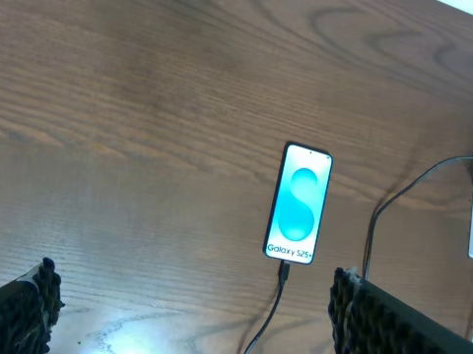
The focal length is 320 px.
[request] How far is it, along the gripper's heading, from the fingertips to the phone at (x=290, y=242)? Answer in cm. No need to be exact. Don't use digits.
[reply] Twenty-eight centimetres.
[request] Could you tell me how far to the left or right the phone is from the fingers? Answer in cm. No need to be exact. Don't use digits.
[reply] Right by thirteen centimetres.
